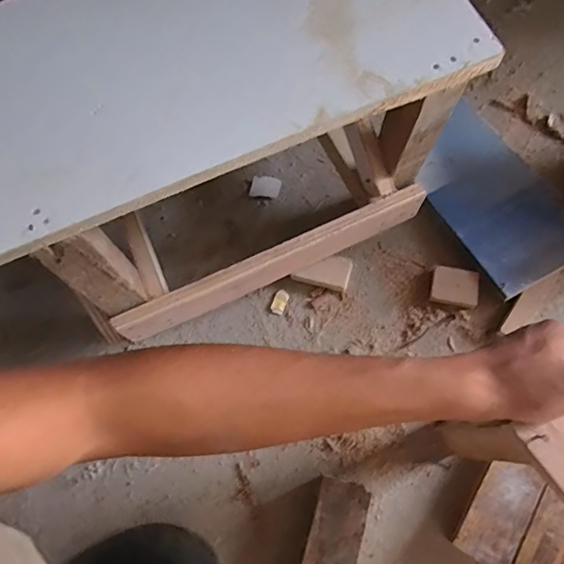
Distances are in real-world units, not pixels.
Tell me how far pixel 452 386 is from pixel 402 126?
0.788ft

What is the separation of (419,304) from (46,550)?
1.611ft

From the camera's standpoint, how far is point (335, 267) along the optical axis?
573mm

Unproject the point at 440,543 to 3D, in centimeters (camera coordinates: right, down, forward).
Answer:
(16.4, 27.0, 48.4)

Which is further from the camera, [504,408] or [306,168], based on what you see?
[306,168]

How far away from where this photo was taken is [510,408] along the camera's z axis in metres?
0.304

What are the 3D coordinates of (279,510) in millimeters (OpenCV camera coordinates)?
(-3, 248, 506)

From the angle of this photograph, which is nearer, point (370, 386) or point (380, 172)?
point (370, 386)

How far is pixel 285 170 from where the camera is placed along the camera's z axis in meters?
0.651

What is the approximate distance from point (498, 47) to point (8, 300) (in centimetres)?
59.8

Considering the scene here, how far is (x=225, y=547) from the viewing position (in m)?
0.495

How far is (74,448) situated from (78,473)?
1.024 feet

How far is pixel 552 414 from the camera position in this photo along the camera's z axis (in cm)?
30.1

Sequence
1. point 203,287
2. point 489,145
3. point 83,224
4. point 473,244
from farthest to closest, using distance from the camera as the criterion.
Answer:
point 489,145, point 473,244, point 203,287, point 83,224

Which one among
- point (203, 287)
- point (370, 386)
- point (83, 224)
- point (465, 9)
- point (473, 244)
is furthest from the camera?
point (473, 244)

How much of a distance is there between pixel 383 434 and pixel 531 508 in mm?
155

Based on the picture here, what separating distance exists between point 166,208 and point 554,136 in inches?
21.25

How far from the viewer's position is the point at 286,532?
0.501 m

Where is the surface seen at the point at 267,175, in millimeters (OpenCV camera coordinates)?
(-19, -148, 650)

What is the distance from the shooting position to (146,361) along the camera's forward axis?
0.932 feet

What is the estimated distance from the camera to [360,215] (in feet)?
1.690

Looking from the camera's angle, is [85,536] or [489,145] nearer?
[85,536]

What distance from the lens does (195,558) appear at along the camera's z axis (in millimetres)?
476
